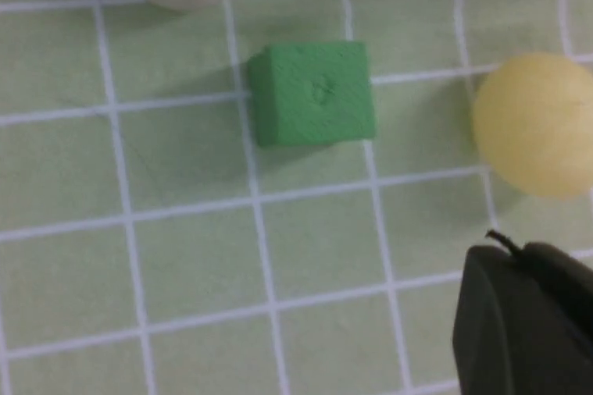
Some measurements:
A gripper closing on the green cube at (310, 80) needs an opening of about 0.042 metres.
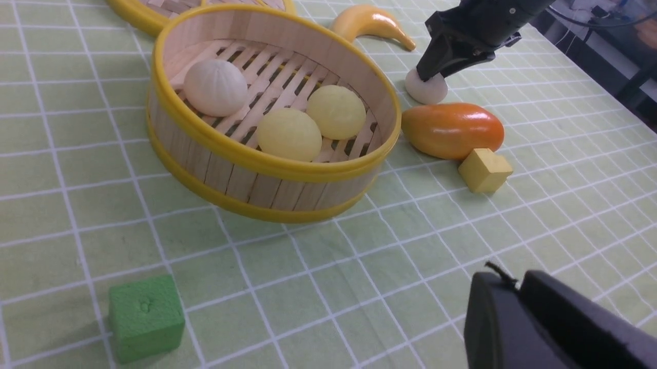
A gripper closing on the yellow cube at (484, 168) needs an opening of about 0.050 metres.
